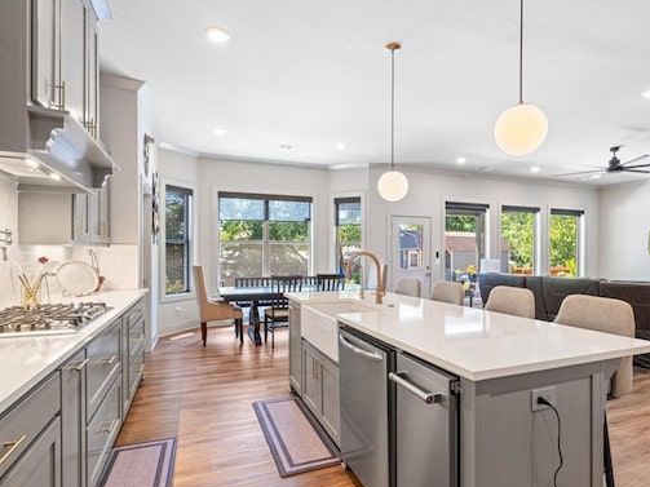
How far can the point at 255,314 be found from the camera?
5295 millimetres

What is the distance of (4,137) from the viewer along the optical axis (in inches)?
62.8

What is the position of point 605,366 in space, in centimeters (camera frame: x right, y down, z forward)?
(104, 45, 135)

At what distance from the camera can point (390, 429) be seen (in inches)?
63.3

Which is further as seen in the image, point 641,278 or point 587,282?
point 641,278

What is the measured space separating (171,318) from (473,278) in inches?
213

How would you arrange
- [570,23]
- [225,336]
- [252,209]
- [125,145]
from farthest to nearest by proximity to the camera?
[252,209] → [225,336] → [125,145] → [570,23]

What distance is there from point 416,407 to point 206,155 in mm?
5760

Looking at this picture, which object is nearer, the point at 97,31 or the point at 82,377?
the point at 82,377

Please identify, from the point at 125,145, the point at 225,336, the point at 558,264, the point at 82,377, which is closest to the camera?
the point at 82,377

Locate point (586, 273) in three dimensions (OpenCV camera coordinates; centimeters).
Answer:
(576, 66, 813)

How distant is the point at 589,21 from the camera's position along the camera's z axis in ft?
8.11

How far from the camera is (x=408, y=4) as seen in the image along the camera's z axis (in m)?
2.40

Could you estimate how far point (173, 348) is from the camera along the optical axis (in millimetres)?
4966

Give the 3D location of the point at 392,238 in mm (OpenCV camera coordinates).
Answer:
(1196, -88, 6761)

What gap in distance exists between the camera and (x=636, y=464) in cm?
211

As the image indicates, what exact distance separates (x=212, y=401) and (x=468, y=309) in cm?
225

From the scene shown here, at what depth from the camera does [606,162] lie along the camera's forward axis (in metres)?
6.19

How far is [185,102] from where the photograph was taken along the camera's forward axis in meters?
4.19

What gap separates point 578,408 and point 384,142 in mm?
4609

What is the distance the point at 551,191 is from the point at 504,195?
1247 millimetres

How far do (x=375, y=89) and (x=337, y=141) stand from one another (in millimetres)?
1768

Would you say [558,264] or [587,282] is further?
[558,264]
